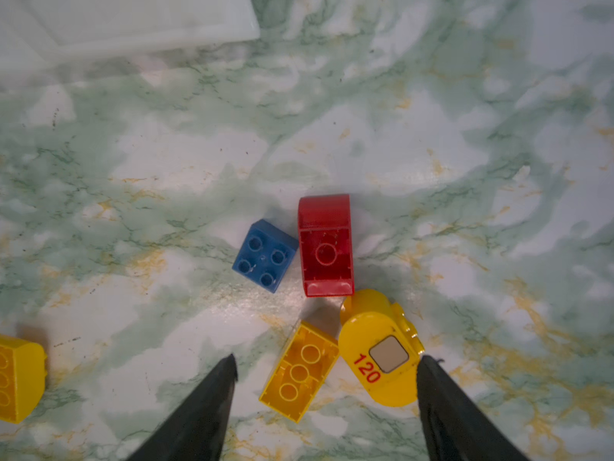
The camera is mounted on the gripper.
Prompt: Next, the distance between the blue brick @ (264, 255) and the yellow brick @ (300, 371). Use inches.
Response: The distance is about 3.1 in.

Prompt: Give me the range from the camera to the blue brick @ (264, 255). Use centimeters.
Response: Maybe 16.5 cm.

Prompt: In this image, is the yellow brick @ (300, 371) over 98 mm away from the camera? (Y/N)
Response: Y.

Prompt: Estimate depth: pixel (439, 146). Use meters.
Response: It's roughly 0.153 m from the lens.

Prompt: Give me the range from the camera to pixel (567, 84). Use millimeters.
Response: Close to 136 mm.

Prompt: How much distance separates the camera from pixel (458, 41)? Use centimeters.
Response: Close to 14.1 cm.

